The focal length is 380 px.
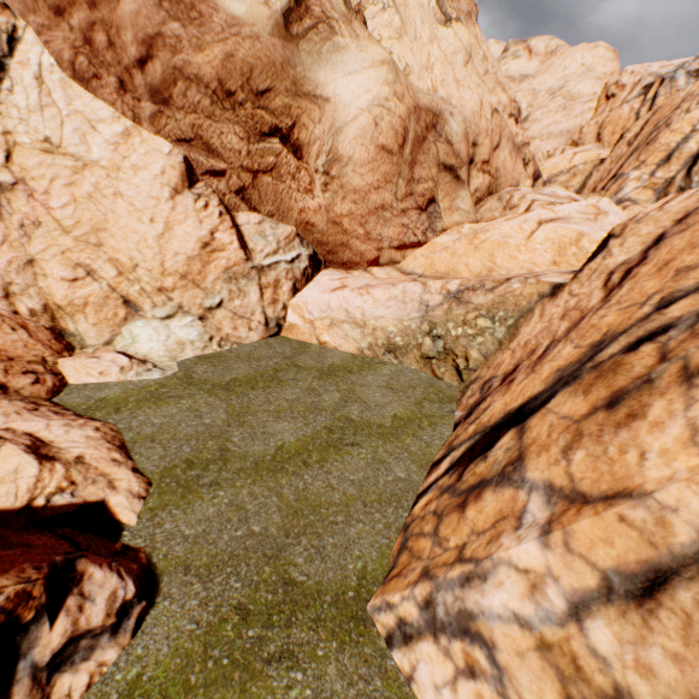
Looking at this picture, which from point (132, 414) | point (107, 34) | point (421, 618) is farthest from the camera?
point (107, 34)

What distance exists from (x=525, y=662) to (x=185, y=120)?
15.1m

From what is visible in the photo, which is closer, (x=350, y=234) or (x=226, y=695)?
(x=226, y=695)

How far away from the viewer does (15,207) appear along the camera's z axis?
10.6 meters

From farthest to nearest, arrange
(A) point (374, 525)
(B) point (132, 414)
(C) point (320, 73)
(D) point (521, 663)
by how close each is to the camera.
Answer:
(C) point (320, 73)
(B) point (132, 414)
(A) point (374, 525)
(D) point (521, 663)

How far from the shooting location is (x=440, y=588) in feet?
14.7

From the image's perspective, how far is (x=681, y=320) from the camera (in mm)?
4821

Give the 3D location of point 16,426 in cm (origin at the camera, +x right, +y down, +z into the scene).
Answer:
(-594, 137, 669)

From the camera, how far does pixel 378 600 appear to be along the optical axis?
504cm

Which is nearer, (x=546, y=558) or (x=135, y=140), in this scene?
(x=546, y=558)

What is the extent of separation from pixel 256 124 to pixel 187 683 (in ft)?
45.6

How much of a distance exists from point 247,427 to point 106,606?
418 centimetres

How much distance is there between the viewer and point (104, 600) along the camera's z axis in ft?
14.2

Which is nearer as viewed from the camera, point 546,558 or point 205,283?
point 546,558

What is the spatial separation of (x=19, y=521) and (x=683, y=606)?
7.89 meters

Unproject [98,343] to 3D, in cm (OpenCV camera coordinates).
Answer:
(-693, -16, 1045)

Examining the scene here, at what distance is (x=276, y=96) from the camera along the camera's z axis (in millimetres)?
12557

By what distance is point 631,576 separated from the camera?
3298 mm

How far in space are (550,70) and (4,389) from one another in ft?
230

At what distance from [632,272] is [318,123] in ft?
35.8

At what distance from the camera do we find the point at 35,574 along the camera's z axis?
406 cm

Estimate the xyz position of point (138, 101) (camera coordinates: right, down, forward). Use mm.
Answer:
(-6570, -7707, 12034)

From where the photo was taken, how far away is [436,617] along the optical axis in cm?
439
